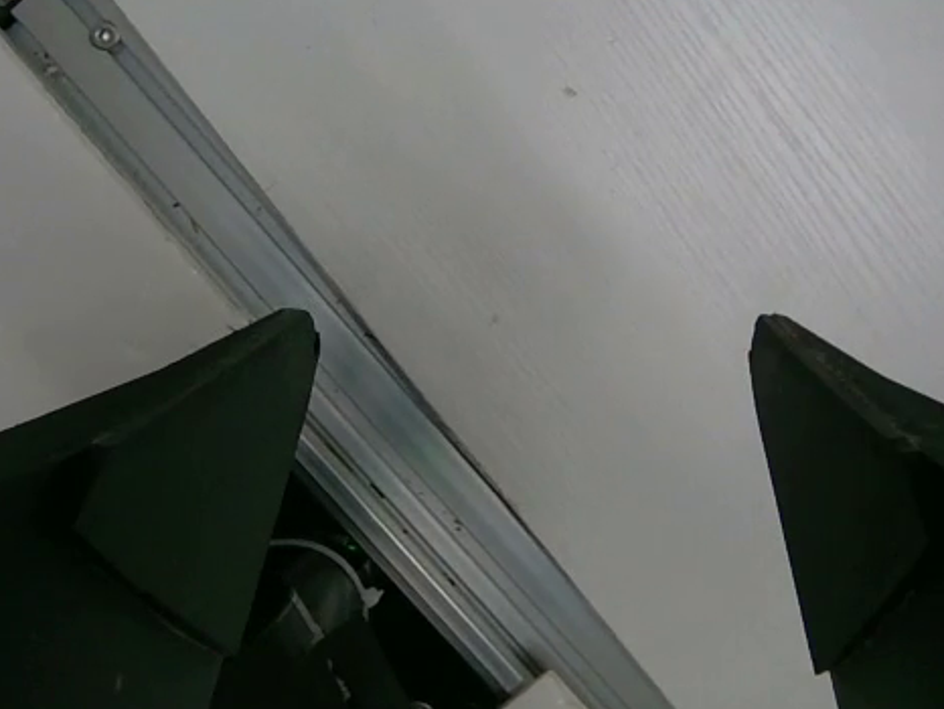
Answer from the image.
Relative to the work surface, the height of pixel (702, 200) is zero centimetres.
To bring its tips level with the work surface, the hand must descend twenty centimetres.
